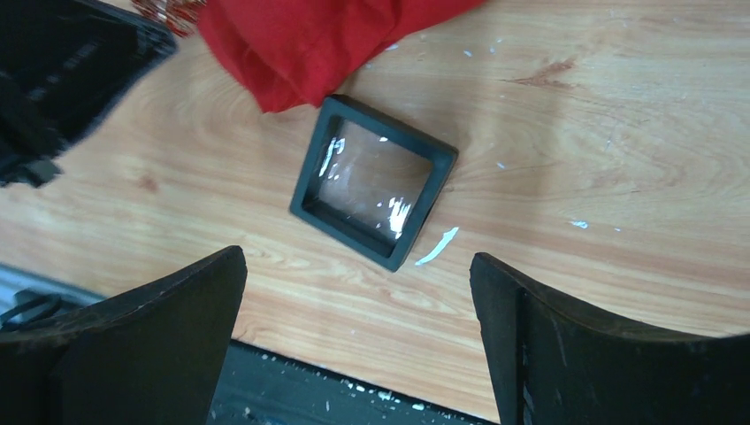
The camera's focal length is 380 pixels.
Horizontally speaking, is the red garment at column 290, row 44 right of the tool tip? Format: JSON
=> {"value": false}
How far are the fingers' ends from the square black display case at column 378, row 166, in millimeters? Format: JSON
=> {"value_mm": 71}
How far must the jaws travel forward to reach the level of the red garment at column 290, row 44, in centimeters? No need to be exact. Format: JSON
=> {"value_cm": 8}
